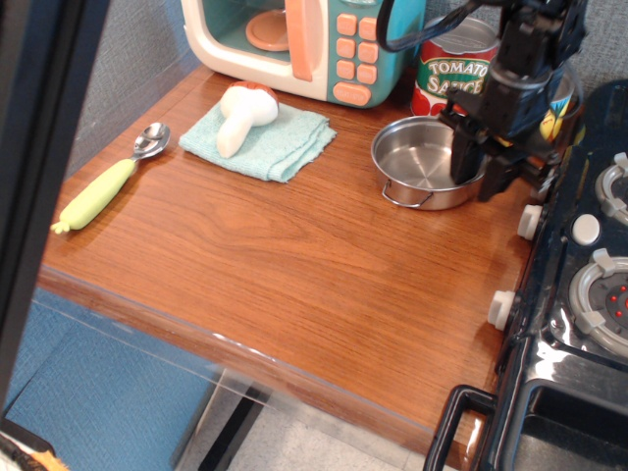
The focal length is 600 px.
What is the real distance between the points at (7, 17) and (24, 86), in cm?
1.4
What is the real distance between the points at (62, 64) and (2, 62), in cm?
1.2
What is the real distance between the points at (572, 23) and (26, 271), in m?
0.33
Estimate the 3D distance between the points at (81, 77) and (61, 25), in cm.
1.3
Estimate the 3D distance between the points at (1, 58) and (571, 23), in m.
0.33
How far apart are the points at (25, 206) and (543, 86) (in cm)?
34.6
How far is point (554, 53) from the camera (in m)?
0.37
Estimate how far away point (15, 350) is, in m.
0.16
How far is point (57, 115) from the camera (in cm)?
13.7
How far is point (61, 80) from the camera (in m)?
0.13
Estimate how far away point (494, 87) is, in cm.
41.1
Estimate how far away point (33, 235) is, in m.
0.15
